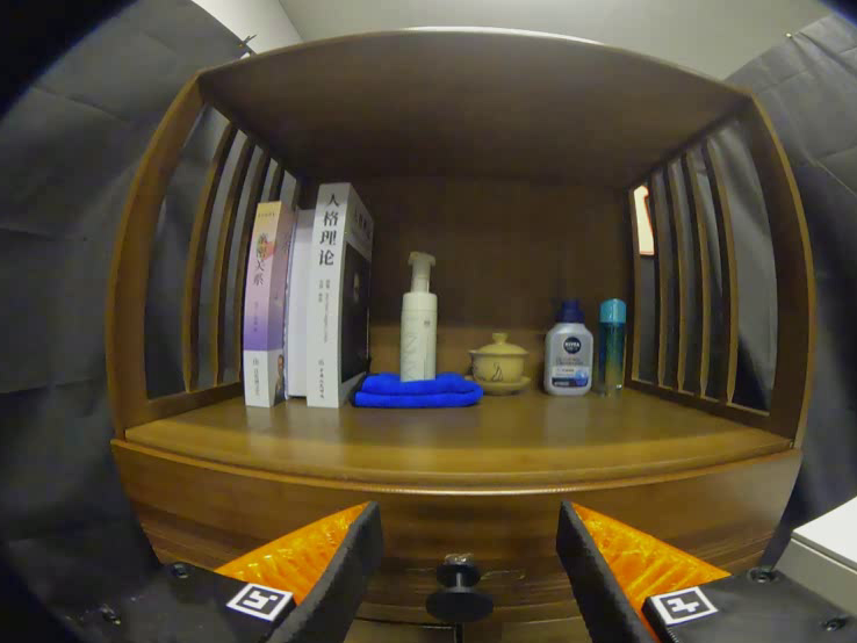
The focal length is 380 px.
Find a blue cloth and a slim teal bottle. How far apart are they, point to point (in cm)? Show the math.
Blue cloth: pixel (445, 391), depth ≈ 38.4 cm
Slim teal bottle: pixel (610, 312), depth ≈ 45.3 cm
Difference in the image plane ≈ 22.2 cm
Depth difference = 45.3 - 38.4 = 6.9 cm
Distance = √(difference in the image plane² + depth difference²) = √(22.2² + 6.9²) = 23.2 cm
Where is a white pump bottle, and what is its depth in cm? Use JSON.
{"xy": [419, 301], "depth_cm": 42.4}
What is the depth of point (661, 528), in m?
0.199
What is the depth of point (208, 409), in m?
0.289
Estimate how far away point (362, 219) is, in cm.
41.4
